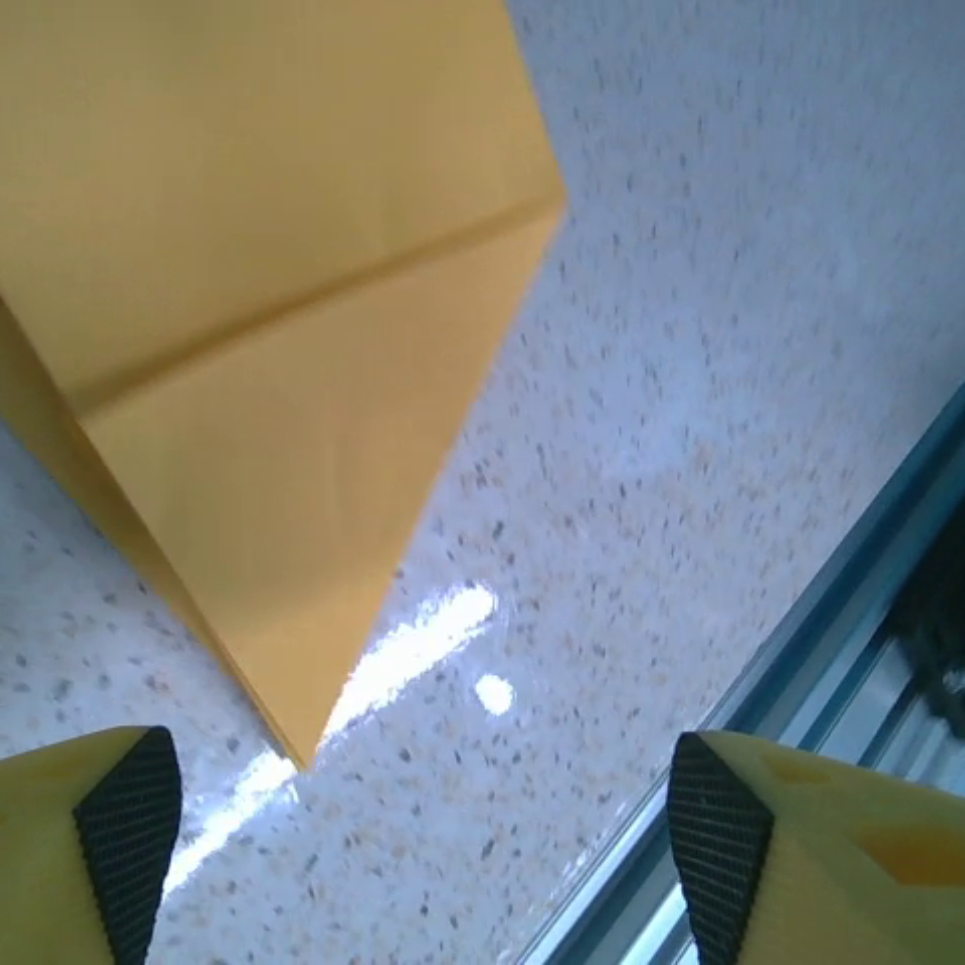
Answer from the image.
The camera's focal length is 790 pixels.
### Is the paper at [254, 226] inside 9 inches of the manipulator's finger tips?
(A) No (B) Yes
B

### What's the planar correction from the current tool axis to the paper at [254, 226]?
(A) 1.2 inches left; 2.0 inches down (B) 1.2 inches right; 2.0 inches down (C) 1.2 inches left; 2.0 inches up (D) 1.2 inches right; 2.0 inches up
C

